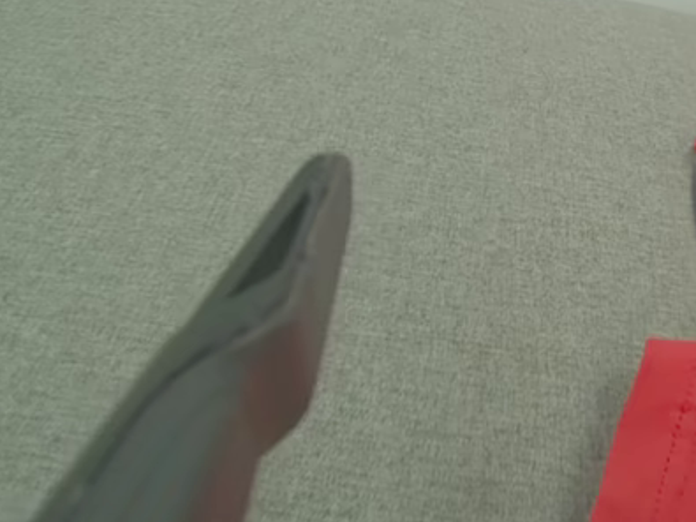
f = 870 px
1. Camera distance of the surface at <270, 335>?
A. 8.6 cm
B. 5.7 cm
C. 13.0 cm
A.
2. Camera distance of the surface at <399, 448>?
A. 10.9 cm
B. 20.5 cm
B.
3. Camera distance of the surface at <314, 207>?
A. 41.8 cm
B. 20.2 cm
C. 9.8 cm
D. 86.3 cm
C.
4. Camera distance of the surface at <162, 411>?
A. 7.9 cm
B. 3.6 cm
A.
5. Camera distance of the surface at <249, 284>?
A. 9.1 cm
B. 5.0 cm
A.
6. Camera distance of the surface at <124, 50>?
A. 15.0 cm
B. 7.4 cm
C. 30.5 cm
C.
7. Give me the depth of the surface at <7, 187>.
A. 25.4 cm
B. 16.9 cm
A.
